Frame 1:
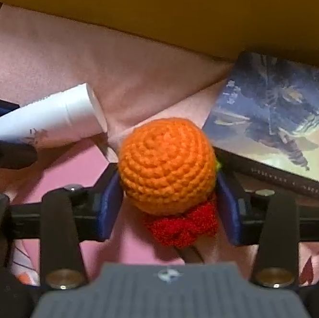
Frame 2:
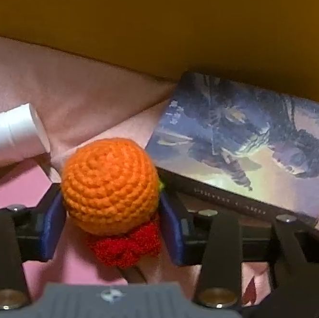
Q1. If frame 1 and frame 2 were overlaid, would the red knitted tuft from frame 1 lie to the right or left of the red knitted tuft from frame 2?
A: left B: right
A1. B

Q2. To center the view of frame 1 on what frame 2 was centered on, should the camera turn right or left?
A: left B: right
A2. B

